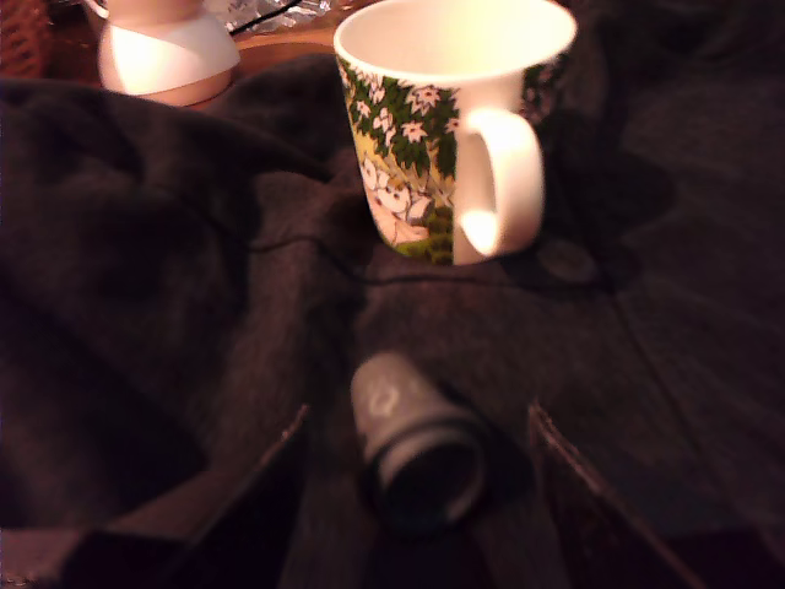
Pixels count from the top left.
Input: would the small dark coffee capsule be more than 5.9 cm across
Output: no
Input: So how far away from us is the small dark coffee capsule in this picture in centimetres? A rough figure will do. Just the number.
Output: 13
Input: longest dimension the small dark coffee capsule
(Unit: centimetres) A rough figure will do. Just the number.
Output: 5
